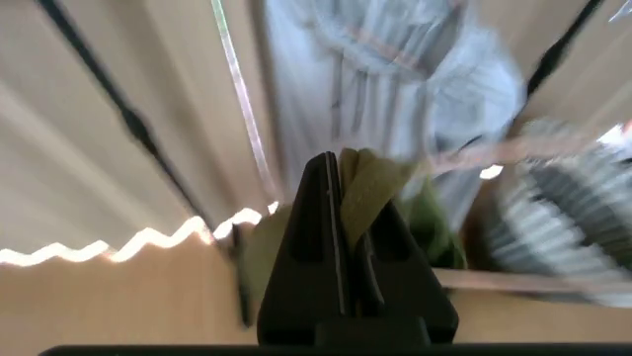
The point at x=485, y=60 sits 32.8 cm from the camera.
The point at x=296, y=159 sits 79.5 cm from the camera.
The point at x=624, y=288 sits 73.3 cm from the camera.
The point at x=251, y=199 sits 103.2 cm from the camera.
